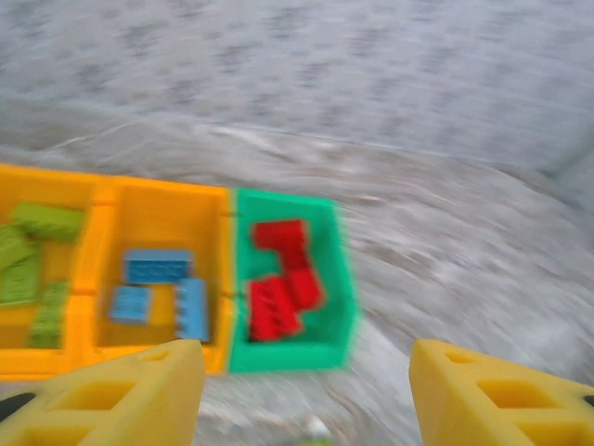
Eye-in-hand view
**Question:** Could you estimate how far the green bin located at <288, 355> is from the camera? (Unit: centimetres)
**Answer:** It's roughly 34.9 cm from the lens.

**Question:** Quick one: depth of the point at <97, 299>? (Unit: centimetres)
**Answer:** 30.0 cm from the camera.

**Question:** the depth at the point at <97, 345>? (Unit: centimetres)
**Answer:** It's 30.3 cm away.

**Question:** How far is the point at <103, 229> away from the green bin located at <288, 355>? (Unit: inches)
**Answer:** Best guess: 8.1 in.

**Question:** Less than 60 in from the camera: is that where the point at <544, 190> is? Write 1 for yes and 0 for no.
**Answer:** 1

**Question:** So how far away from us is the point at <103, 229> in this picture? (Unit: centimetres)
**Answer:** Around 32.4 cm.

